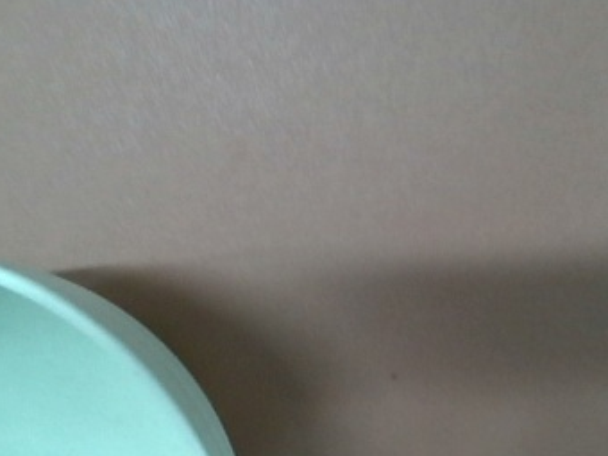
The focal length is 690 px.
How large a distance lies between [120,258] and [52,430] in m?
0.049

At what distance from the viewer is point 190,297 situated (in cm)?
17.8

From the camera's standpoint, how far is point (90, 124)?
0.591 feet

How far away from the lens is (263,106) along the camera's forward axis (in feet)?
0.563

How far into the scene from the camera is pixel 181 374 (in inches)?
6.50

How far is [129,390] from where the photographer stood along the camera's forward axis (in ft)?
0.577

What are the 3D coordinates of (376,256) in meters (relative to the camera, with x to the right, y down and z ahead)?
(0.018, 0.007, 0.169)

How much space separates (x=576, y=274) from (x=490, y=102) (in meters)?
0.045

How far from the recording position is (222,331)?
17.7 cm

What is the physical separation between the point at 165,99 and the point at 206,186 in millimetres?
24

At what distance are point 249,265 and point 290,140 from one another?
0.033 meters

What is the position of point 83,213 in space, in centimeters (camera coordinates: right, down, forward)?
(-5.8, -0.4, 18.2)

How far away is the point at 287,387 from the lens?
175mm

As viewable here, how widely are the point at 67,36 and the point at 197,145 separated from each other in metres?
0.044

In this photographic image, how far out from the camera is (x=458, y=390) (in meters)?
0.168

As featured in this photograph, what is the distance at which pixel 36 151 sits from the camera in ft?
0.602

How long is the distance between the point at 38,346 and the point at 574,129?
5.53 inches

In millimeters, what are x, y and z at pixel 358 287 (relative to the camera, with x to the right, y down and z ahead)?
(13, 15, 170)
